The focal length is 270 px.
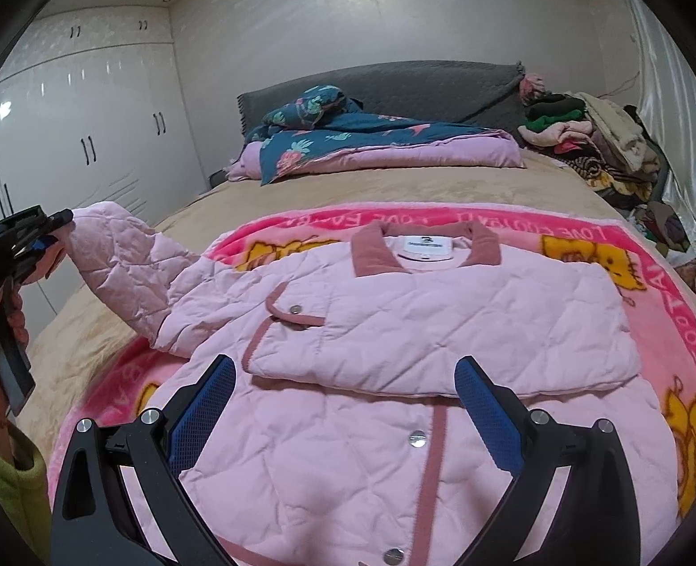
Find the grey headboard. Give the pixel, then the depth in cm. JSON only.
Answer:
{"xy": [414, 87], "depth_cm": 144.8}

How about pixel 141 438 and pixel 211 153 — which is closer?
pixel 141 438

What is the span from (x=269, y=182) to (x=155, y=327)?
1.06 meters

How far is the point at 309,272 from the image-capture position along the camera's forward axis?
1.291 ft

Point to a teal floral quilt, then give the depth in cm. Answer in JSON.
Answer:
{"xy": [356, 133], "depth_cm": 114.3}

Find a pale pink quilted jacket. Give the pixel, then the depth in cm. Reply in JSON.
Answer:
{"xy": [392, 321], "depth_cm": 25.3}

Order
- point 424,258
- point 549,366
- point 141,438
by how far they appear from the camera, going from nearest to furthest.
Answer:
point 141,438 < point 549,366 < point 424,258

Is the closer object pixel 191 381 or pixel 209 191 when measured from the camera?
pixel 191 381

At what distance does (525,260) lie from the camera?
0.33 meters

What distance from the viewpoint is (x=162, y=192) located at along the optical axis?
1.99 metres

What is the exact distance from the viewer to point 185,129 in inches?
81.91

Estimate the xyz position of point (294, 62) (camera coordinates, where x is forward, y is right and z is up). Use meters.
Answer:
(1.622, -0.425, 1.757)

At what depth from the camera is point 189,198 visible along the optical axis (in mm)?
2322

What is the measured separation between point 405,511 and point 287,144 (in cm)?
137.9

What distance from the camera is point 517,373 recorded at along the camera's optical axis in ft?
0.60

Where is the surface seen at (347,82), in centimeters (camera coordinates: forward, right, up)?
(153.7, -0.4, 139.5)

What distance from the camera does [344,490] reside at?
0.15 m

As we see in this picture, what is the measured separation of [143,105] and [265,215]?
218.0cm

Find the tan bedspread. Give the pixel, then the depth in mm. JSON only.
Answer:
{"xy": [437, 182], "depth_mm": 815}

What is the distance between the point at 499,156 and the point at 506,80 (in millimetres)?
989

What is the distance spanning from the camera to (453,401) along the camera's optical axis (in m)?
0.20

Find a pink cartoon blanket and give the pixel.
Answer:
[615, 240]
